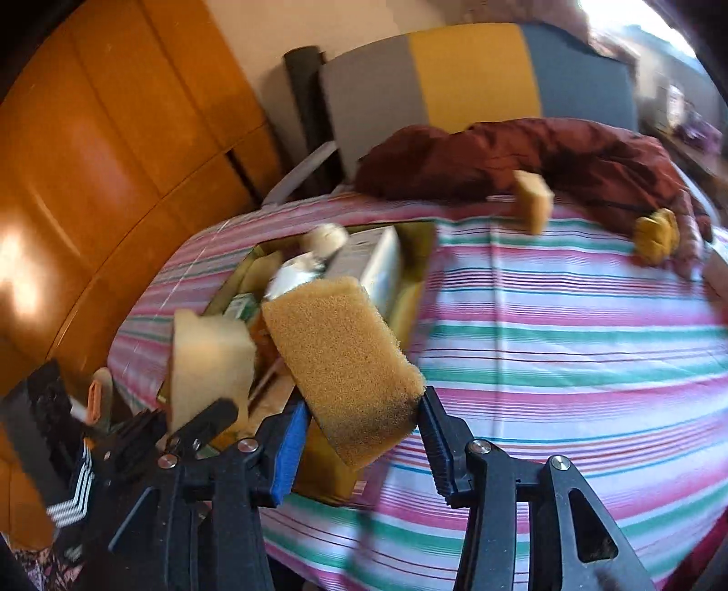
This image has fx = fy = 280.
Width across the tan sponge block at (362, 390), please. (Unit: millimeters) Tell me briefly.
Probably around 43 millimetres.
From this vantage point, how far off is the red cloth at (554, 146)? (Unit: millimeters) Tell me briefly.
That's 272 millimetres.
So how far away from us is the tan sponge block at (362, 390) in this picture? (Unit: millimeters) Tell me briefly.
I'd estimate 107 millimetres.
